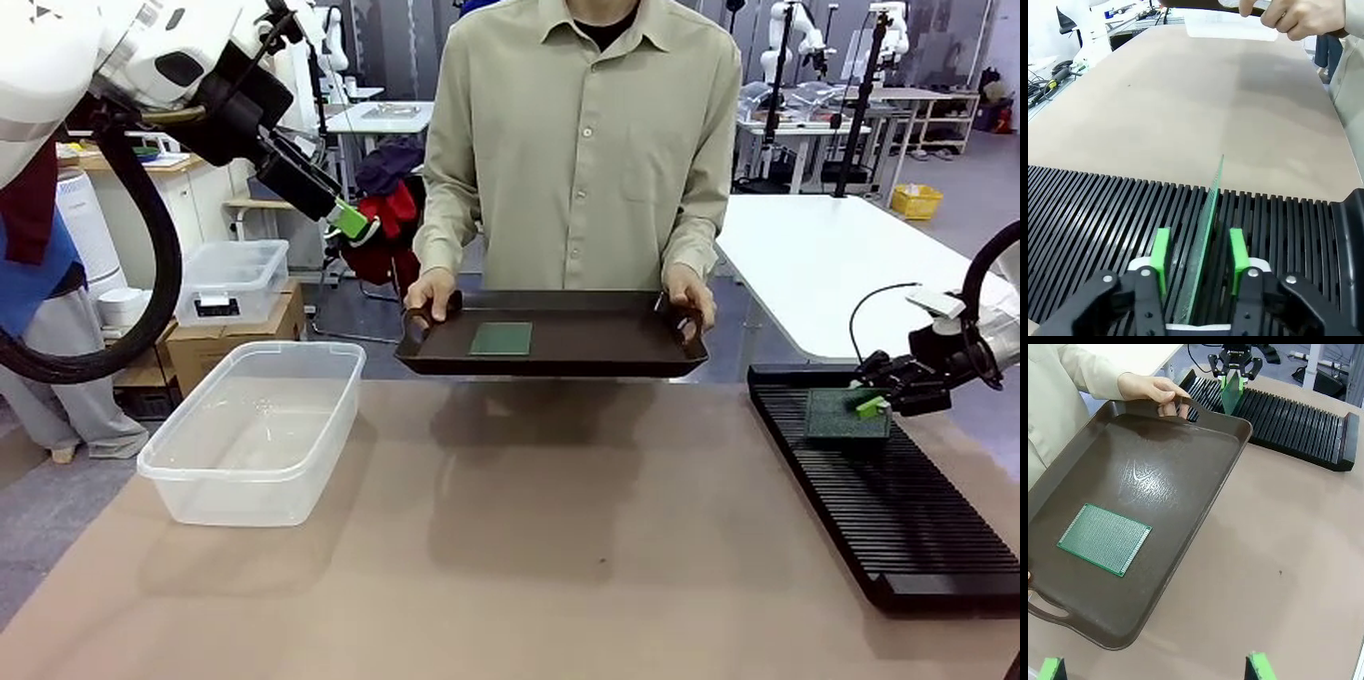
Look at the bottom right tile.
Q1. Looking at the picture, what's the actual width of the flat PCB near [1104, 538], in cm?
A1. 8.3 centimeters

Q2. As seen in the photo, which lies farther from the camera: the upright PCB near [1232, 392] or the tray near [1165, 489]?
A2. the upright PCB

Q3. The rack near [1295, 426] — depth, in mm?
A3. 695 millimeters

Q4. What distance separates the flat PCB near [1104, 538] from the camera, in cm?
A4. 48.8 centimeters

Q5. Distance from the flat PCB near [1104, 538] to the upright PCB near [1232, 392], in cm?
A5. 49.5 centimeters

